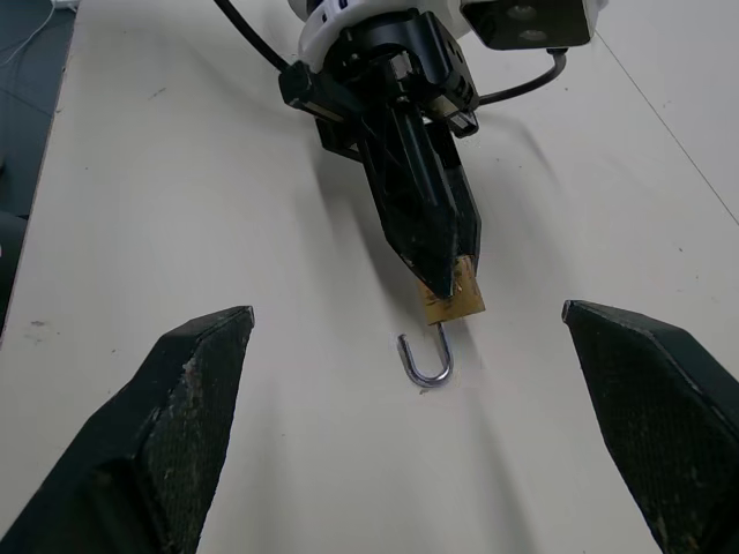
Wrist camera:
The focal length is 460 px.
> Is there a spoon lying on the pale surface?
No, there is no spoon on the pale surface.
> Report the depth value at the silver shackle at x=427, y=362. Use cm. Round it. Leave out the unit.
19
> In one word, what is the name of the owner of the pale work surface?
Indeterminable
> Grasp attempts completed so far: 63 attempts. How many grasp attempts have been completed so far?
63 attempts
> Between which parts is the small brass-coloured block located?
The brass-coloured block is between the black fingers of the other robotic gripper.
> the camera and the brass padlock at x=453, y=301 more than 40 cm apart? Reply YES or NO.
NO
